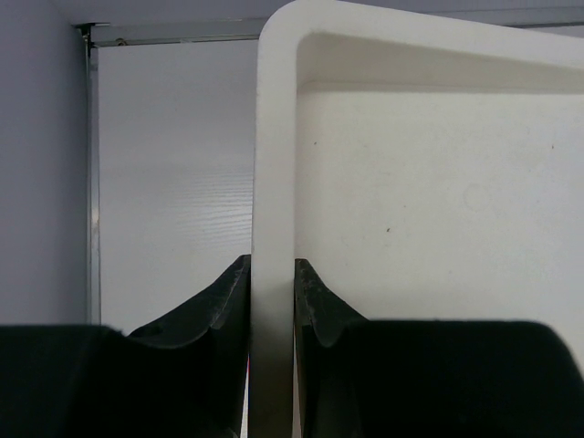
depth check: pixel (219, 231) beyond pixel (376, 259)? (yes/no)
Yes.
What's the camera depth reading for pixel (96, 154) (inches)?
16.1
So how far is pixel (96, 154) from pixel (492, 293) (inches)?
16.4
